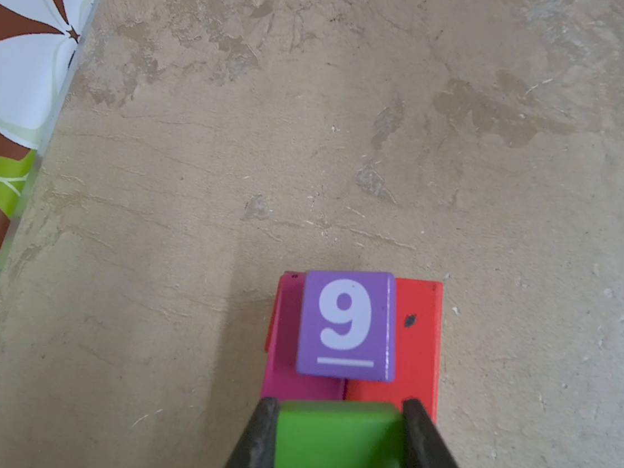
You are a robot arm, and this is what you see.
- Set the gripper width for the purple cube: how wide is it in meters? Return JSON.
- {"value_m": 0.029}
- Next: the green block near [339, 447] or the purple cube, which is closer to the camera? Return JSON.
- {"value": "green block"}
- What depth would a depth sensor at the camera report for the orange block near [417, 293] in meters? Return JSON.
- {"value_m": 0.128}
